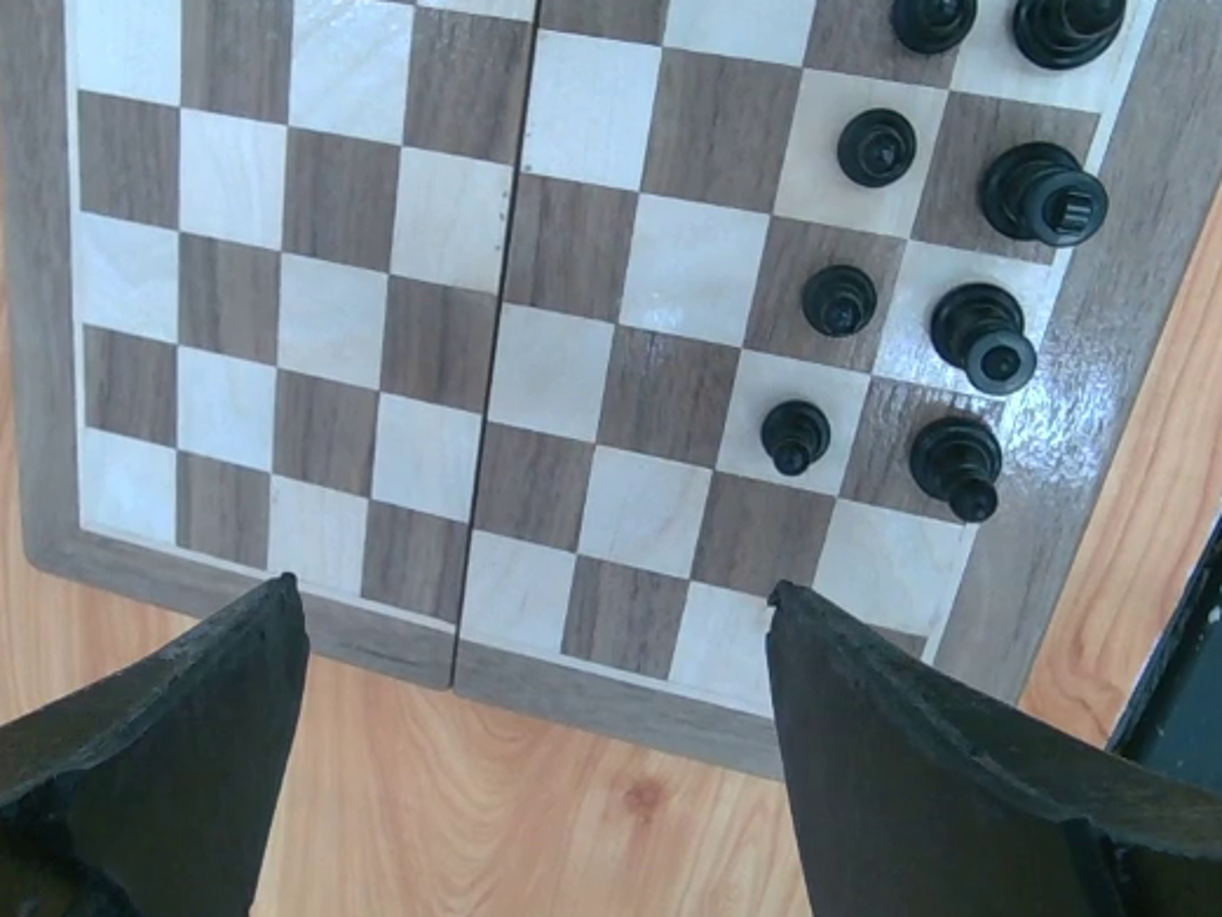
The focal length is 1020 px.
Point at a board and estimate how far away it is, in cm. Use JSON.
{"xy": [463, 202], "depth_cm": 24.0}
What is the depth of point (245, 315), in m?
0.266
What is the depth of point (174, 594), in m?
0.304
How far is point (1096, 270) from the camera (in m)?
0.212
